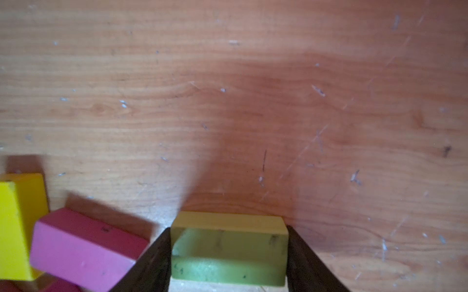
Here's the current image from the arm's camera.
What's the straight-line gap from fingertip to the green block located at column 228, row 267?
1.5 centimeters

